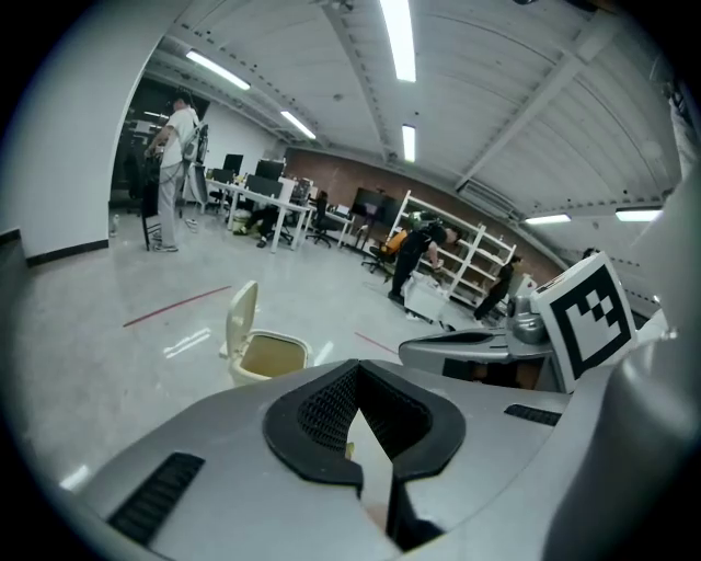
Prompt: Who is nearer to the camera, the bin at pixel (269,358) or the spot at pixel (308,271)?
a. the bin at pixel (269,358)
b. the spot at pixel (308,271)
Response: a

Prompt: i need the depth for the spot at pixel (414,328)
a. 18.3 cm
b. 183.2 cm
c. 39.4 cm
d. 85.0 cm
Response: b

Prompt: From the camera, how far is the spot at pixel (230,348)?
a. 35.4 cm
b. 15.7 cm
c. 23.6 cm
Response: a

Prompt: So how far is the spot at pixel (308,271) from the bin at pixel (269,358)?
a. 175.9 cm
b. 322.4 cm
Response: a

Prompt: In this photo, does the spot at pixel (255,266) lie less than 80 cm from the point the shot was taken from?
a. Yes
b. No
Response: b

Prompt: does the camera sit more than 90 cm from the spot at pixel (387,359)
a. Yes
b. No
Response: a

